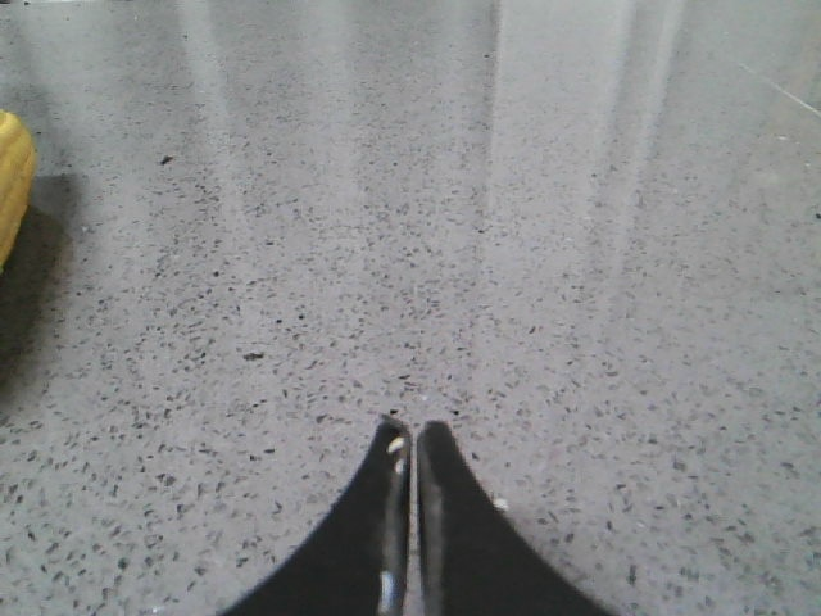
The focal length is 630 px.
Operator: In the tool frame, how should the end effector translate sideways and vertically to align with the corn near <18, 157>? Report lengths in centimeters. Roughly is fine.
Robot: Left 15 centimeters, up 4 centimeters.
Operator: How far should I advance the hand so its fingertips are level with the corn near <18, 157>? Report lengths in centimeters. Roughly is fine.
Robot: Around 14 centimeters.
